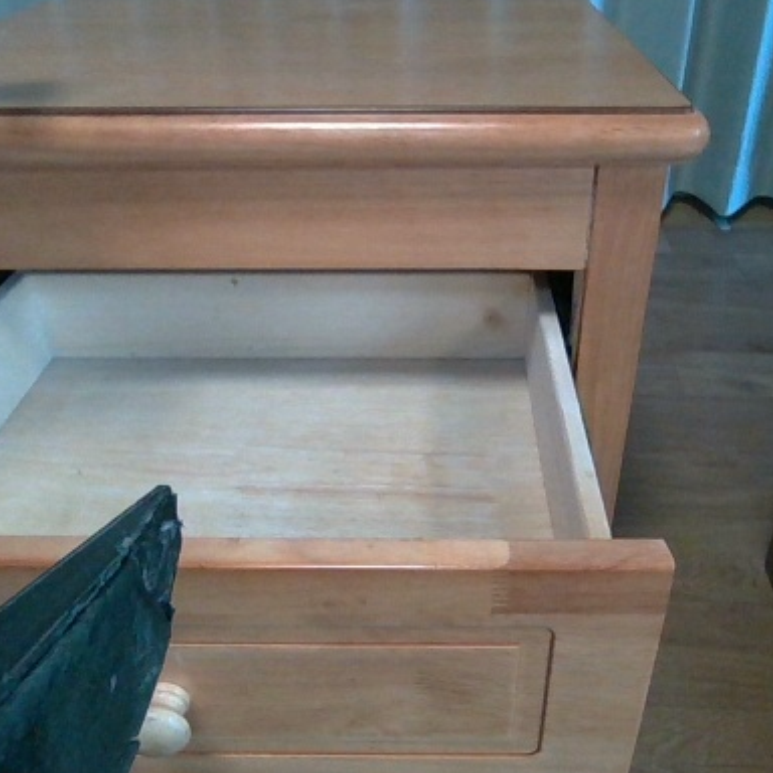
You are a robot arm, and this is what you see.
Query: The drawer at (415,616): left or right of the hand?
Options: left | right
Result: left
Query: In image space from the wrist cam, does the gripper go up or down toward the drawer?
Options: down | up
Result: down
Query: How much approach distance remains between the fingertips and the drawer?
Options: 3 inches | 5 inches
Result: 5 inches
